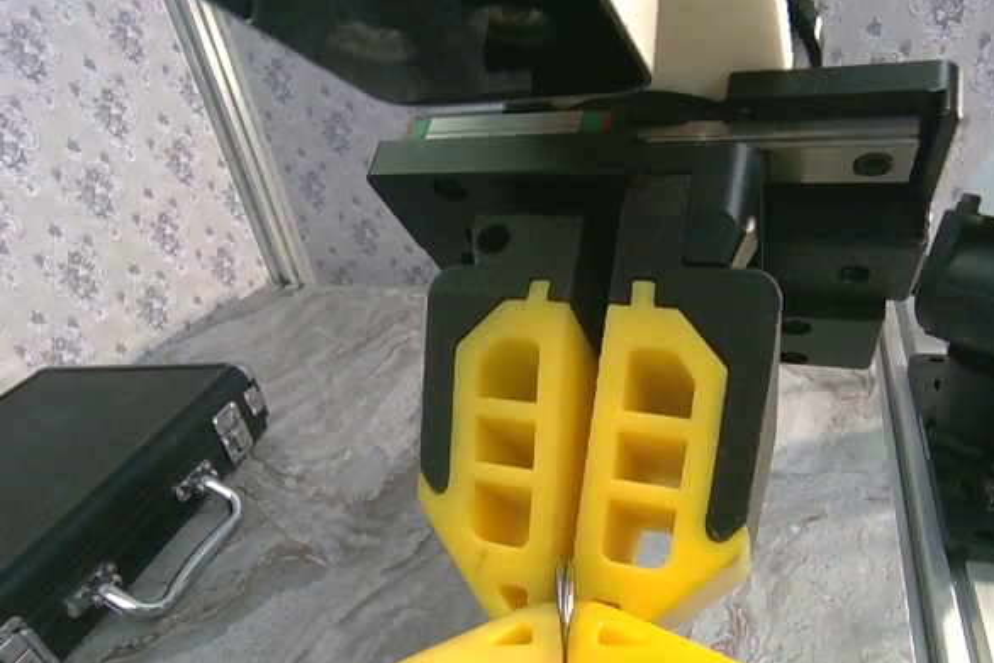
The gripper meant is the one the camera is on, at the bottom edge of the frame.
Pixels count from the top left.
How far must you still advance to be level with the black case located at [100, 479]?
268 mm
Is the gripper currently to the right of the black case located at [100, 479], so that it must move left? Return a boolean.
True
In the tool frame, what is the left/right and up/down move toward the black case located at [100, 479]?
Left 279 mm; down 149 mm
